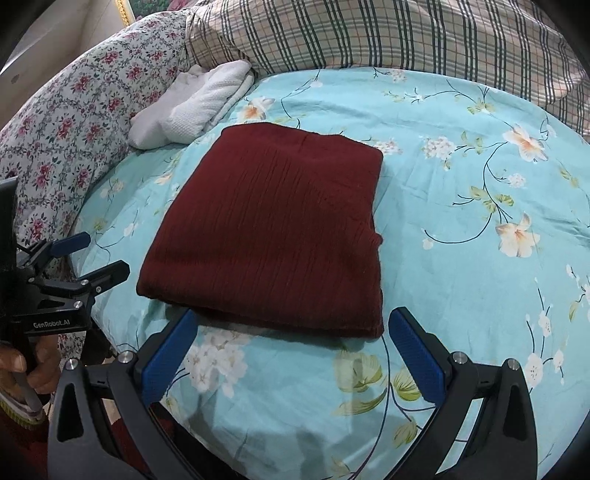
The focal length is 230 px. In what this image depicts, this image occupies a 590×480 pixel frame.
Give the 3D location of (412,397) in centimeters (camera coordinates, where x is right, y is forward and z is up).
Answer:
(9.1, 12.4, -11.6)

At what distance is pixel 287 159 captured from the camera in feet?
0.745

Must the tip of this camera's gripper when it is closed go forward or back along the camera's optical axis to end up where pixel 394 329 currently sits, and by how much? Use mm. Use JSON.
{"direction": "back", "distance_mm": 23}

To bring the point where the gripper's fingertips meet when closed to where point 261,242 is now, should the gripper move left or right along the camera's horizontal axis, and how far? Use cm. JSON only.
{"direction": "left", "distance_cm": 2.6}

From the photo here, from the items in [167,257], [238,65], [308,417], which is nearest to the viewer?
[308,417]

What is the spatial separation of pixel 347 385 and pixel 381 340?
0.045 meters

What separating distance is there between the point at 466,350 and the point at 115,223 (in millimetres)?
555

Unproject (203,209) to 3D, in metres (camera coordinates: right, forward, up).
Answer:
(-0.085, 0.204, 0.033)

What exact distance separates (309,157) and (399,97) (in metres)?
0.299

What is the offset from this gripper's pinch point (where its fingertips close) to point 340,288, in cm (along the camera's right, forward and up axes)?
(3.3, 2.4, 0.5)

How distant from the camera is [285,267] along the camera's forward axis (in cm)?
17.1

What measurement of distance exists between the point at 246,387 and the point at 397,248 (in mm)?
190

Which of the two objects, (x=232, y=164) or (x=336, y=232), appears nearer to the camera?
(x=336, y=232)

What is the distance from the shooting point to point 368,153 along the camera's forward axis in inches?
9.31

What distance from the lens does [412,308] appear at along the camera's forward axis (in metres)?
0.170

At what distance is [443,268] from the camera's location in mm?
180

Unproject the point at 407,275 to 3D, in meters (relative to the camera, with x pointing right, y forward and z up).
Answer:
(0.107, 0.190, -0.029)

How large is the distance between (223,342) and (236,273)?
0.224ft

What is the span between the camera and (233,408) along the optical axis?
0.150 m

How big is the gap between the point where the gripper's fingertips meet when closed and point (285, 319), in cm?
3.7

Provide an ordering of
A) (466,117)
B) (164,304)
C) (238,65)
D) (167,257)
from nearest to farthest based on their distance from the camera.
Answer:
(167,257)
(164,304)
(466,117)
(238,65)

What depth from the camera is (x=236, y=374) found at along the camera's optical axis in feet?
0.545

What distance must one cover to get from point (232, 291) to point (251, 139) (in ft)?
0.623

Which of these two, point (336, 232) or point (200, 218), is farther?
point (200, 218)

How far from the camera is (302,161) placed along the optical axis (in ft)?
0.740

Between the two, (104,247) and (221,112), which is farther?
(221,112)

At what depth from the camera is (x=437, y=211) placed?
224 millimetres
